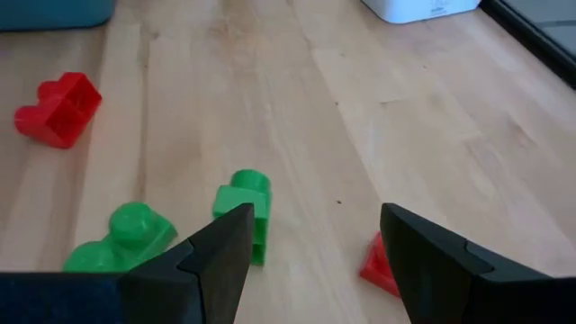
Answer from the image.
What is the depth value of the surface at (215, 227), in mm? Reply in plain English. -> The distance between the lens and the surface at (215, 227) is 83 millimeters.
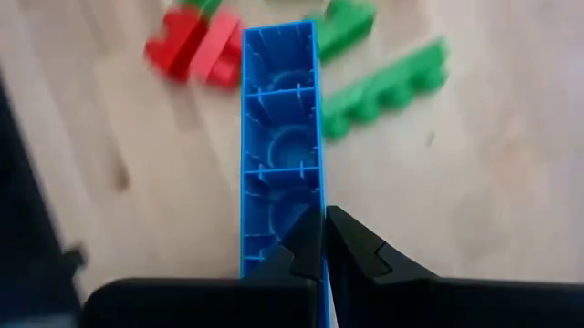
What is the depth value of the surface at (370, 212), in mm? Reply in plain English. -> The distance between the lens and the surface at (370, 212) is 284 millimeters.
